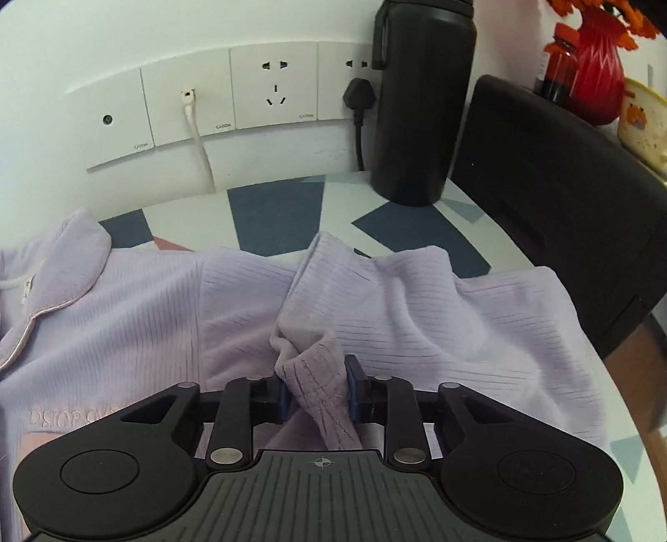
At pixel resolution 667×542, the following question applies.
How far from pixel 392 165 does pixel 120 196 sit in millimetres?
298

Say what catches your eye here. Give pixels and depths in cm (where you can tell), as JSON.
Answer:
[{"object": "black bottle", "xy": [420, 99], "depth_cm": 22.7}, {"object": "red vase", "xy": [595, 70]}, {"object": "wall sockets", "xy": [270, 86], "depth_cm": 26.0}, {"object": "patterned table", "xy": [270, 212], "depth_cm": 29.0}]

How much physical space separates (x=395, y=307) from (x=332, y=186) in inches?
8.24

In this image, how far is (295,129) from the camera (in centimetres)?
30.3

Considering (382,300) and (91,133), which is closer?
(382,300)

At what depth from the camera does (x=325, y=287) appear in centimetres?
16.5

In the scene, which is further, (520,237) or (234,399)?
(520,237)

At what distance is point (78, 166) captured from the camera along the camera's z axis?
243mm

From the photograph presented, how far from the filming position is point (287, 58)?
0.795ft

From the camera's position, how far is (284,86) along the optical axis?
0.26m

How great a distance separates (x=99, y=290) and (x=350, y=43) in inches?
12.84

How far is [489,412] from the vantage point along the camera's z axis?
2.80 inches

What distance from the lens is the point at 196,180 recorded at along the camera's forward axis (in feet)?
1.01

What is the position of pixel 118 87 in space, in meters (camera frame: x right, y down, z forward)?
(-0.194, -0.195, 0.206)

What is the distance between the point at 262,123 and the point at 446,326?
10.47 inches

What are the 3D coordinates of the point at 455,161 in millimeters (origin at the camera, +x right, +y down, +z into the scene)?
(178, -165, 350)

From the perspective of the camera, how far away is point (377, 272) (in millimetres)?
174
